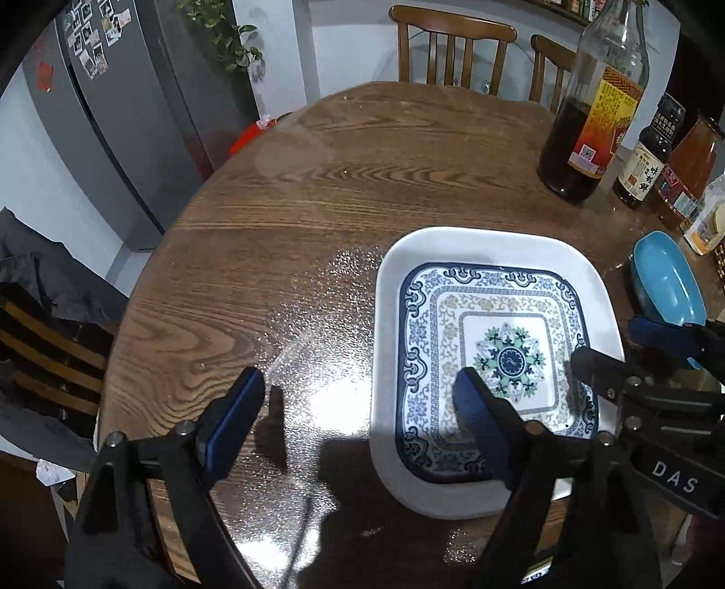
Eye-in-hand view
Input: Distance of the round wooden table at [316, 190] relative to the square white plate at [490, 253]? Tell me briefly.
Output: My estimate is 13.3 centimeters.
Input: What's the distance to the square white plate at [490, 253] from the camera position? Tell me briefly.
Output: I'd estimate 15.5 centimeters.
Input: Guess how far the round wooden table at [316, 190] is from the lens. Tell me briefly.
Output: Its depth is about 20.1 centimeters.
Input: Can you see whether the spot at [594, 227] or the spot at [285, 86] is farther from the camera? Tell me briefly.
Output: My answer is the spot at [285, 86].
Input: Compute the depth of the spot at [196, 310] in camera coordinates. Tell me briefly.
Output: Looks like 15.5 centimeters.
